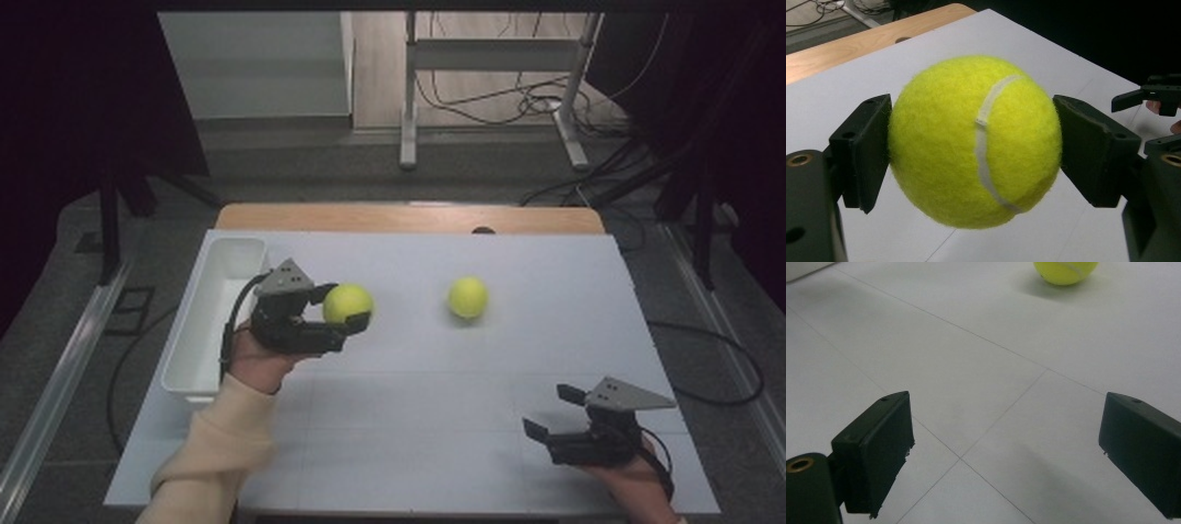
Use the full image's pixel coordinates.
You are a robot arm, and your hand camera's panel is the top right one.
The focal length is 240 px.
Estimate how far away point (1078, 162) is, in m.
0.091
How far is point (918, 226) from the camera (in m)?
0.234
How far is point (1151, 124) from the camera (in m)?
0.397
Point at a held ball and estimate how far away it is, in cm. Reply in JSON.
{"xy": [974, 139], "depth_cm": 7.6}
